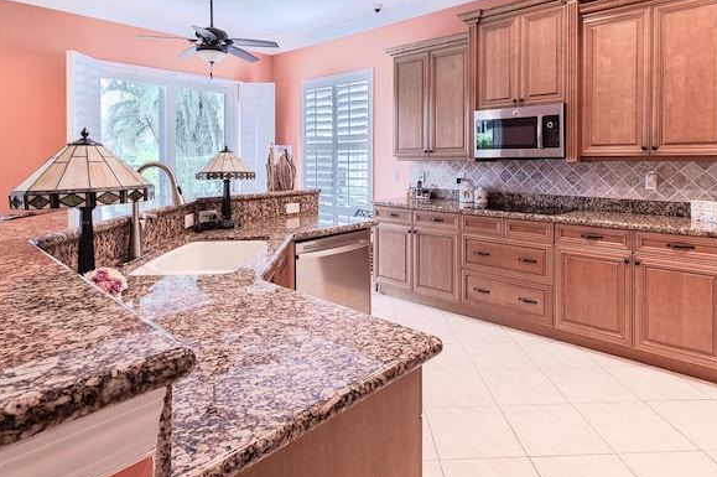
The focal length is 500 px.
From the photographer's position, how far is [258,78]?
6.67m

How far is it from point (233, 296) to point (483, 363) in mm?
2198

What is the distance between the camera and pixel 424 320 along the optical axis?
419 centimetres

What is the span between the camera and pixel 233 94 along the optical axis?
21.4ft

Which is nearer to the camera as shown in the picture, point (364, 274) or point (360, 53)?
point (364, 274)

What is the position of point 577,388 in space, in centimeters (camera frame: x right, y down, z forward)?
(127, 87, 291)

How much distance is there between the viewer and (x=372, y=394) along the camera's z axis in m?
0.98

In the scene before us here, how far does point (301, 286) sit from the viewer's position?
9.67 feet

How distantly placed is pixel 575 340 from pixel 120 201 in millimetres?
3208

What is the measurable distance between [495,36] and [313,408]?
3831 mm

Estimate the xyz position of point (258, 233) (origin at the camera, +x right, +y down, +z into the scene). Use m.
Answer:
(-0.57, -0.03, 2.90)

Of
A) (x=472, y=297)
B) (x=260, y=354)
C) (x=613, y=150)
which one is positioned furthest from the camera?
(x=472, y=297)

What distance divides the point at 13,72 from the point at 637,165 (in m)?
5.44

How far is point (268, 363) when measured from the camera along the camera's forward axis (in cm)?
102

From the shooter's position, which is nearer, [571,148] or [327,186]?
[571,148]

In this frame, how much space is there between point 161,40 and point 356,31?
221 centimetres

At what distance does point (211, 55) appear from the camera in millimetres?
4294

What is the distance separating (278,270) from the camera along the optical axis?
252cm

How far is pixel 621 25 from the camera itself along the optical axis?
3346mm

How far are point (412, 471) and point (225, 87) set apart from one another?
20.1 ft

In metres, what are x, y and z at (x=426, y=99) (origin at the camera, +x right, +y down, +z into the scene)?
(0.62, -1.26, 4.57)

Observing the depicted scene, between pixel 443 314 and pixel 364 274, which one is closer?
pixel 364 274

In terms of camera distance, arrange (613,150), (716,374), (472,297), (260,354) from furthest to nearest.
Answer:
(472,297), (613,150), (716,374), (260,354)
